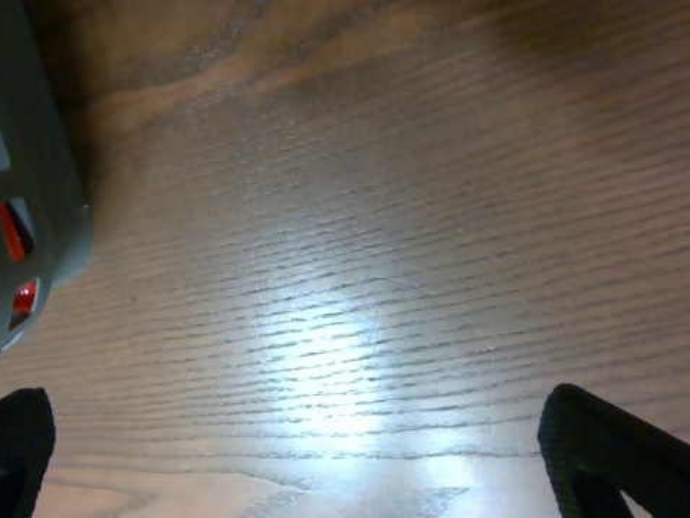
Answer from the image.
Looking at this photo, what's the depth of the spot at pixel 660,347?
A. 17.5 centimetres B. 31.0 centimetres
A
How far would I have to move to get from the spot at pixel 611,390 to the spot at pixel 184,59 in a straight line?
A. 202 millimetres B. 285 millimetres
A
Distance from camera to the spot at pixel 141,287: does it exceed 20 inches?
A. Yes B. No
B
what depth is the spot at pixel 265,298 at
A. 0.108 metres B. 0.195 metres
B
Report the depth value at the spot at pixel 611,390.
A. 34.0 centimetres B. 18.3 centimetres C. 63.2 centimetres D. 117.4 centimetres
B
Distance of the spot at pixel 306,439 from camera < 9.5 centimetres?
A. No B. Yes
A
